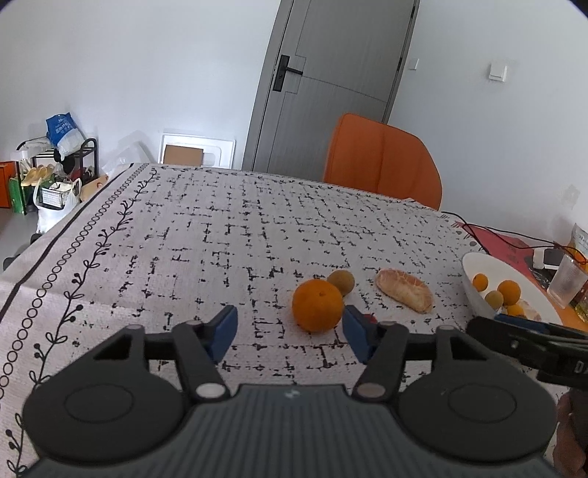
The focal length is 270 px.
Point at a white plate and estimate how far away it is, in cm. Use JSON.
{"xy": [474, 263], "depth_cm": 33.4}
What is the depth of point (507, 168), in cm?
80.1
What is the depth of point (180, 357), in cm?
7.2
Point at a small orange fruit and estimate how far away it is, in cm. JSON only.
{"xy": [317, 302], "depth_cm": 19.8}
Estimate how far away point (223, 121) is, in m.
1.497
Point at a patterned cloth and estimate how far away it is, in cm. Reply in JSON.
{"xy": [168, 244], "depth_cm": 25.3}
